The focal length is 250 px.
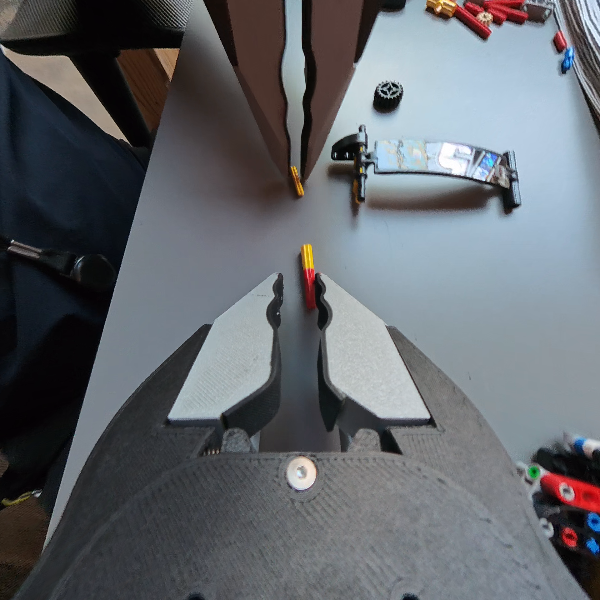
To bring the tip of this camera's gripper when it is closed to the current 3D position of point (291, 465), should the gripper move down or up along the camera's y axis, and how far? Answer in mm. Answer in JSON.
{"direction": "down", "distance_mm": 48}

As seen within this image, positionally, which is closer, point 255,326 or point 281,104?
point 255,326

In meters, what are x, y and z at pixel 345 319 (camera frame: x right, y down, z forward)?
(0.018, 0.008, 0.098)

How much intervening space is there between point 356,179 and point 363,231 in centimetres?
3.3

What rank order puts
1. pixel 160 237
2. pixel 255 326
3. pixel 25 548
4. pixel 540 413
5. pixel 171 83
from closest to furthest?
pixel 255 326 < pixel 540 413 < pixel 160 237 < pixel 171 83 < pixel 25 548

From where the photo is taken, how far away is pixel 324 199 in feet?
0.573

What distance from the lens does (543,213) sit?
15.8 cm

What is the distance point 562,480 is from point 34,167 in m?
0.351

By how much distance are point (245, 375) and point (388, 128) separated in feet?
0.668

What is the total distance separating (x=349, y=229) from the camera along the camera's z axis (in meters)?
0.167

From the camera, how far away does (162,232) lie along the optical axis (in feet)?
0.586

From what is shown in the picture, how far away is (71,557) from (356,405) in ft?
0.199

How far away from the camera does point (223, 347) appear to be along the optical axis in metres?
0.085

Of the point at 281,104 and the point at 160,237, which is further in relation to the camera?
the point at 160,237

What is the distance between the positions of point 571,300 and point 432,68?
0.196 m

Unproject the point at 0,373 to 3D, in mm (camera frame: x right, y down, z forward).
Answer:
(-214, 53, 180)

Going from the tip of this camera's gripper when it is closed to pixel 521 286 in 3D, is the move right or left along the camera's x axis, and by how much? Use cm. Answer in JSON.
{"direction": "right", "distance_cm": 13.0}

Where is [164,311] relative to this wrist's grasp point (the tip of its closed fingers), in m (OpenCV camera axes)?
(-0.087, 0.021, 0.010)

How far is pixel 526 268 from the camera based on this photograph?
15.0 cm

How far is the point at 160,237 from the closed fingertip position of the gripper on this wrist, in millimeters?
105

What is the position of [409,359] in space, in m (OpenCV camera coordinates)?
(0.035, 0.019, 0.081)

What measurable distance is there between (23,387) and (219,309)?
17.6 centimetres

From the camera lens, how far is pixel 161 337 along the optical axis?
158 mm

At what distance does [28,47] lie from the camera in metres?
0.280

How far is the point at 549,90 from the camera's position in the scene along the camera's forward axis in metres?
0.182

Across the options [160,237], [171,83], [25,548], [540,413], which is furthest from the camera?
[25,548]
